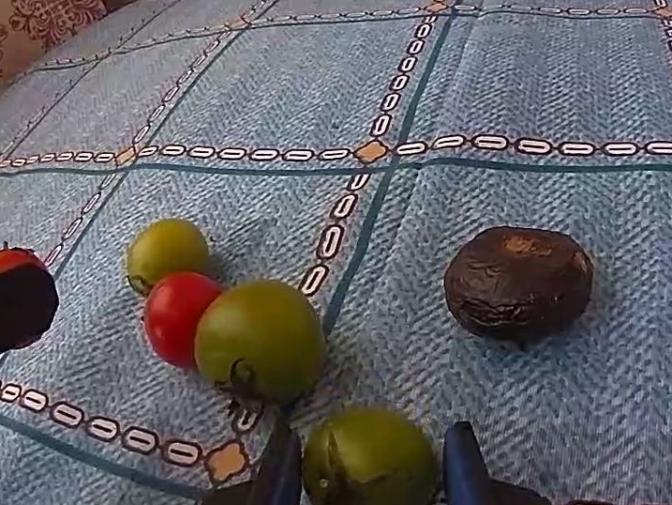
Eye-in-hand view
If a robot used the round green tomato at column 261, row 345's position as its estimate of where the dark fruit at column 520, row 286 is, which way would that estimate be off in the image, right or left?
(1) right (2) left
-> (2)
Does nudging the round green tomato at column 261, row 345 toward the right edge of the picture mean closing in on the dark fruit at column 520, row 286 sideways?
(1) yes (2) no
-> (1)
